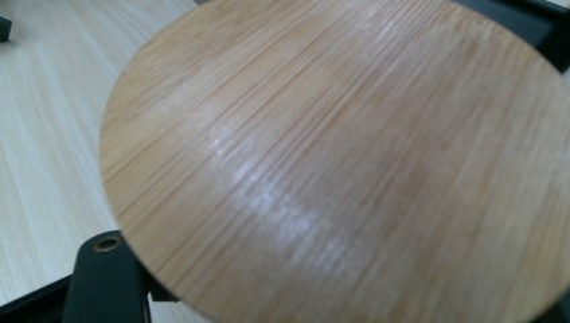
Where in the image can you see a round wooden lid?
(336,162)

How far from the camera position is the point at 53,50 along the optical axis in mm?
228

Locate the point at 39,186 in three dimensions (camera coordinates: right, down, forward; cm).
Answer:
(-13.8, 1.4, 16.3)

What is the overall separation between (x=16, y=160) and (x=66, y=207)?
0.170 feet

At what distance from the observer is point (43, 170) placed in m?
0.17

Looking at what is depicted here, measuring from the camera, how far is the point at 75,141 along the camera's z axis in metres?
0.18

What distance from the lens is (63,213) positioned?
154 mm

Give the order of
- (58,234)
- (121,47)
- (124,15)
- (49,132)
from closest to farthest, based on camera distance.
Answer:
(58,234)
(49,132)
(121,47)
(124,15)

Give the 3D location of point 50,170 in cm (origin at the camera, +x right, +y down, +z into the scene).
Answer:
(-13.6, 0.5, 16.9)

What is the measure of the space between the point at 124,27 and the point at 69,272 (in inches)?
7.82

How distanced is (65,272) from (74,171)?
5.8cm

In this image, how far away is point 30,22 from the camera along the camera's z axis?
0.819ft

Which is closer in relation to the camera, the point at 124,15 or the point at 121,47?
the point at 121,47

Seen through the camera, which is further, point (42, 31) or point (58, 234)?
point (42, 31)

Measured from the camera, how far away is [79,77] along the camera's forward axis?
8.34 inches

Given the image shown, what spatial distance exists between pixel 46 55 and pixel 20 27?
0.170 ft

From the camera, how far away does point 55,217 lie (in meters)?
0.15

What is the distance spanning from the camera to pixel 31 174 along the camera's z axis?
16.7 cm
